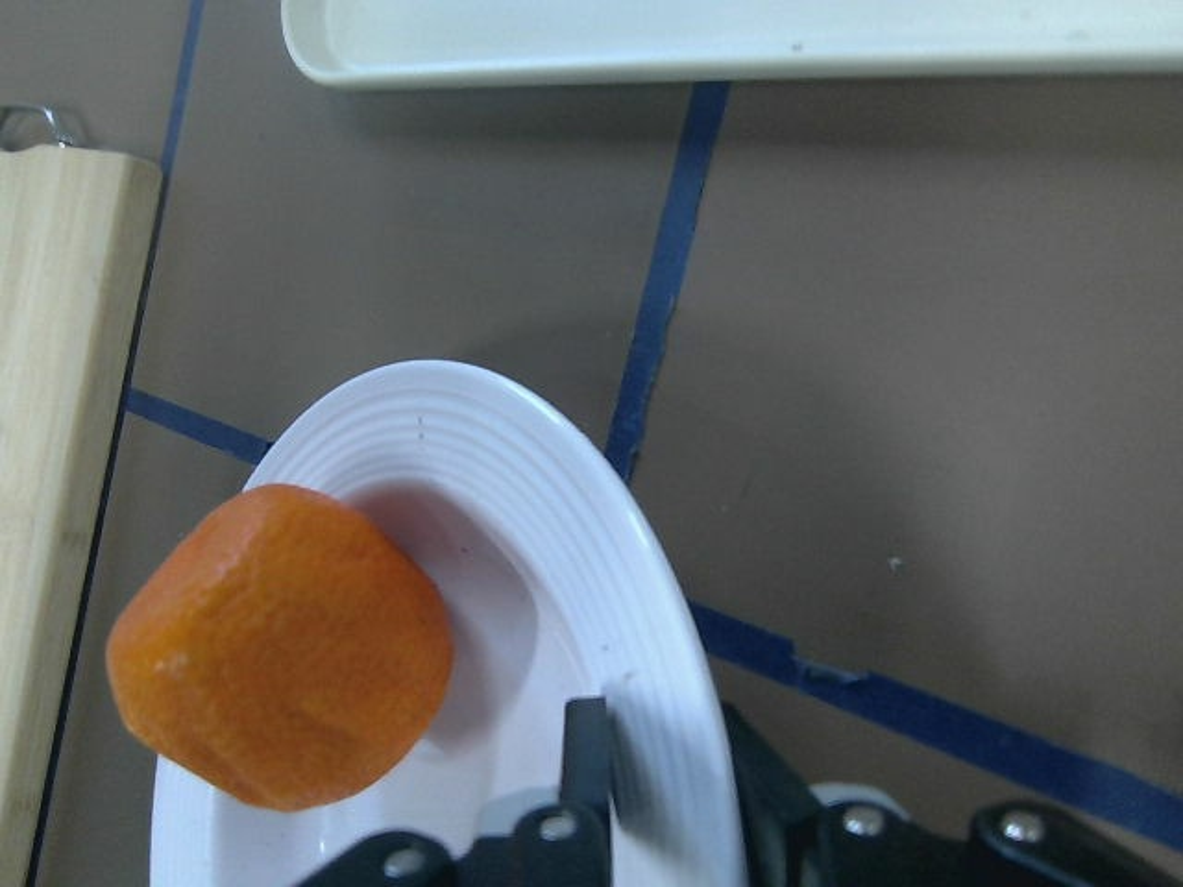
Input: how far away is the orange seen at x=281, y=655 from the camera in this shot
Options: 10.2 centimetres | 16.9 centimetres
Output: 16.9 centimetres
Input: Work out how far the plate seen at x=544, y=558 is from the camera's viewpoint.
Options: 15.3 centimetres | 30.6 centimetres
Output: 15.3 centimetres
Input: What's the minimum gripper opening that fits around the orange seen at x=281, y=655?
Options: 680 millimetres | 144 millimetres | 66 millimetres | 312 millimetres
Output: 66 millimetres
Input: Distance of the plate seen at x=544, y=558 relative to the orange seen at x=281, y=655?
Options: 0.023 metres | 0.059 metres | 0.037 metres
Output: 0.059 metres
